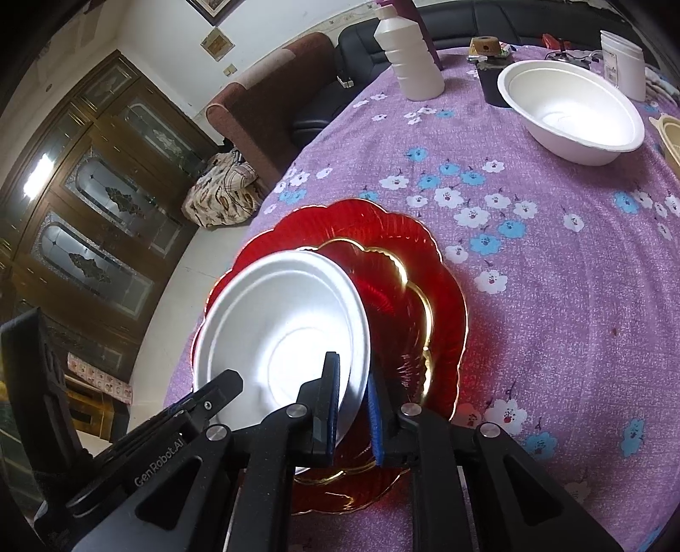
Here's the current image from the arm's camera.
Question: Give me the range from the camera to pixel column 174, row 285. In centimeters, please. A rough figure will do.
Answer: I'd estimate 235 cm.

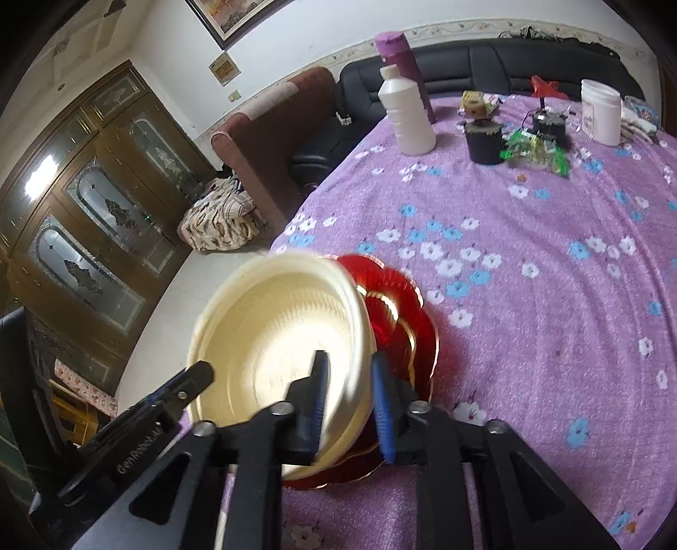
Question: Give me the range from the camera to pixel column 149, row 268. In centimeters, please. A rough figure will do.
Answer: I'd estimate 236 cm.

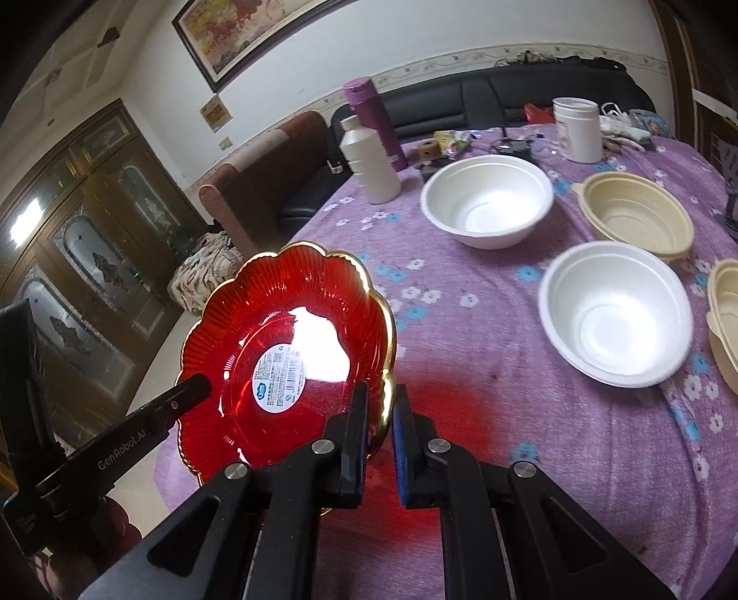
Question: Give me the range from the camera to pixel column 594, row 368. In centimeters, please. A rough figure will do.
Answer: I'd estimate 14 cm.

